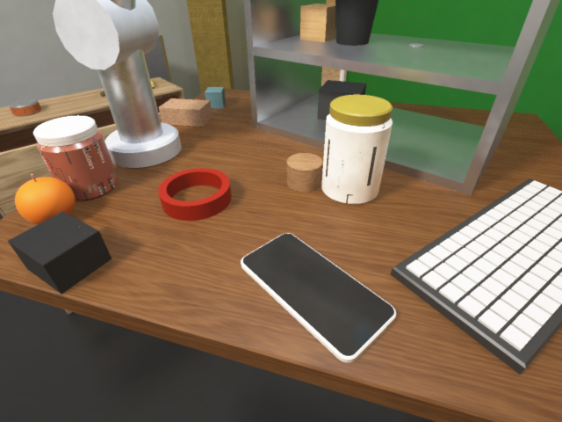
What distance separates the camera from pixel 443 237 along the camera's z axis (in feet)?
1.22

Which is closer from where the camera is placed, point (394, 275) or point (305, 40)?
point (394, 275)

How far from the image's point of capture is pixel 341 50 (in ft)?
1.75

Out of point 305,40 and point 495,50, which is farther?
point 305,40

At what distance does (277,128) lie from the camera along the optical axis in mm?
630

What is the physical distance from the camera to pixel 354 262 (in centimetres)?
36.2

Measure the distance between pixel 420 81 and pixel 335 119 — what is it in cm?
14.0

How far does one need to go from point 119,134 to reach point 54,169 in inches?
5.20

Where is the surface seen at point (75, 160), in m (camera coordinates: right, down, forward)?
(-0.269, -0.066, 0.425)

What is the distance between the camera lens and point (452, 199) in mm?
456

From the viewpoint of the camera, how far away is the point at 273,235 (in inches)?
15.76

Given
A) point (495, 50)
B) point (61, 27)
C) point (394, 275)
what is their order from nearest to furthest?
point (394, 275) → point (61, 27) → point (495, 50)

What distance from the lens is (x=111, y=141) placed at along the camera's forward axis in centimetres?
54.4

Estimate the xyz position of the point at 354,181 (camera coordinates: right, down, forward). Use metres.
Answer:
(0.095, -0.038, 0.420)

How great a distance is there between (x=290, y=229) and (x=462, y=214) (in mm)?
230

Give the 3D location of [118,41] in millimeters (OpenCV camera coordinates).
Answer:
(-213, -221, 423)

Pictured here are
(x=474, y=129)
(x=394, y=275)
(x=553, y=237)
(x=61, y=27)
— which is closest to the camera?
(x=394, y=275)

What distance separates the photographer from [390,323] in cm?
29.4

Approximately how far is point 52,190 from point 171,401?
971 mm

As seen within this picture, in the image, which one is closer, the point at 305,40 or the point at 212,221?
the point at 212,221

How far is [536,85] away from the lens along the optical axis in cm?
210.2

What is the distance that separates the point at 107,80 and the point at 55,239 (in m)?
0.26

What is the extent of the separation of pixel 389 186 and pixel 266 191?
7.22 inches
